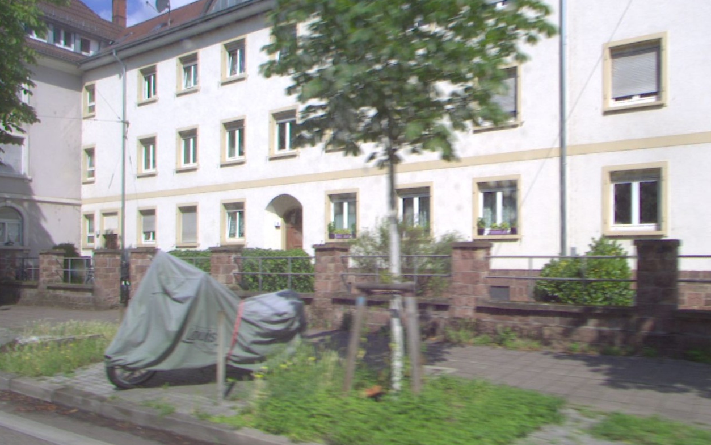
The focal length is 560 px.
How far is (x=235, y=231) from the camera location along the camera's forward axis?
880 inches

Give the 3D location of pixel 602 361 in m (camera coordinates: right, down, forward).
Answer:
(3.36, 1.81, 7.17)

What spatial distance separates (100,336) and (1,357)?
1.20 meters

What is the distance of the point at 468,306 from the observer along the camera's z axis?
9022mm

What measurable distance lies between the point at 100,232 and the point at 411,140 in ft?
84.3

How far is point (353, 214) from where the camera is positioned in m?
18.8

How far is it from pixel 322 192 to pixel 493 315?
438 inches

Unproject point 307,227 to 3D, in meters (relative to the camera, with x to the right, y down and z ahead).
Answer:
(-1.57, 0.17, 19.38)

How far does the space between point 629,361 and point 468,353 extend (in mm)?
2214

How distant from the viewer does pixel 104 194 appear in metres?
27.3

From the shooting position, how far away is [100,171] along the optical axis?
90.4 ft

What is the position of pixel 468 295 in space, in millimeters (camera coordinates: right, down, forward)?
(1888, 1162, 9042)

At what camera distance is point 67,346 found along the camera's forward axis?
26.5 ft

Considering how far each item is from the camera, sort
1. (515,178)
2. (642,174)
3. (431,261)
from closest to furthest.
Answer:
(431,261), (642,174), (515,178)

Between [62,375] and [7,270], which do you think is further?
[7,270]

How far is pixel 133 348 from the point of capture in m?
6.42

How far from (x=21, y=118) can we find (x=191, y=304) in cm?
1281

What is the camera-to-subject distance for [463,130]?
6.00m

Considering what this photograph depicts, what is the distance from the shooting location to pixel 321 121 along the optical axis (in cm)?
592

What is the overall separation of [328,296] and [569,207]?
6.97 metres

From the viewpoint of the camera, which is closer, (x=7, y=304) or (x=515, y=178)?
(x=515, y=178)

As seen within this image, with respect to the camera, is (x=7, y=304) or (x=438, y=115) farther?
(x=7, y=304)

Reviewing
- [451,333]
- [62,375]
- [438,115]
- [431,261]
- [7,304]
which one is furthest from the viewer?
[7,304]
